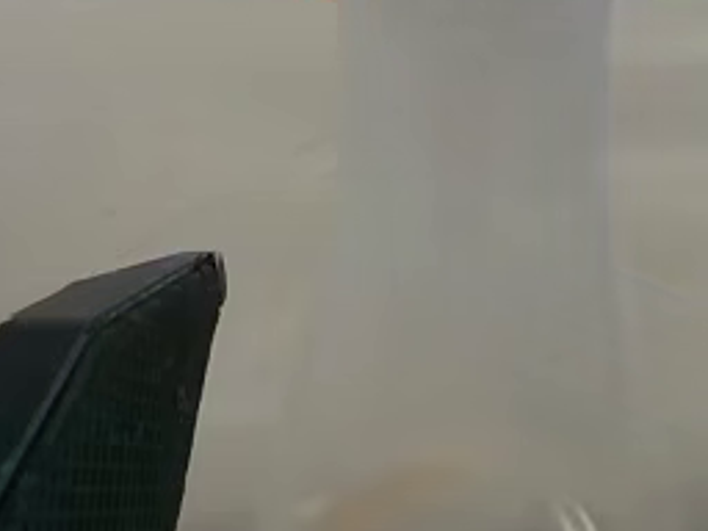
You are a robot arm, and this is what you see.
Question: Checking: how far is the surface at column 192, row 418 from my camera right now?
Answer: ~9.7 centimeters

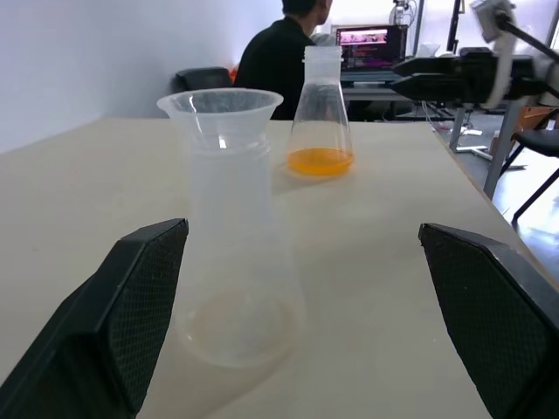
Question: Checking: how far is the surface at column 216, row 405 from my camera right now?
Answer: ~18.0 centimeters

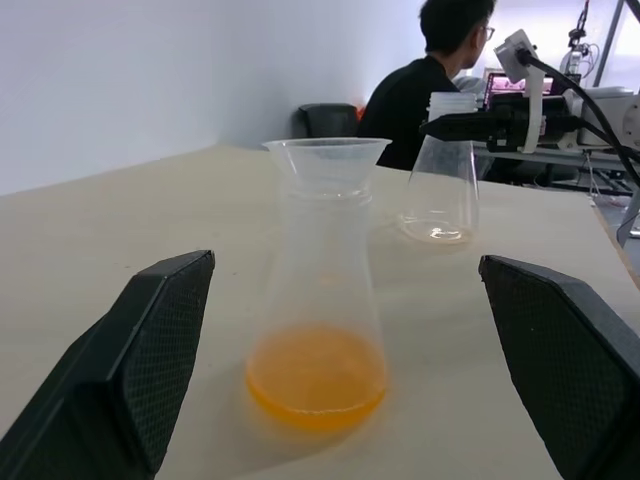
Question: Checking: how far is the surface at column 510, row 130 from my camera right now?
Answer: ~35.7 centimeters

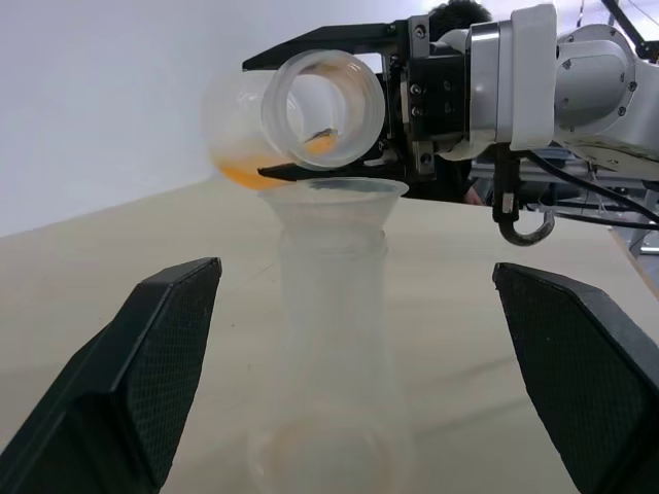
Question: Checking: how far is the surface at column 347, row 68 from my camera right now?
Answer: ~17.4 centimeters

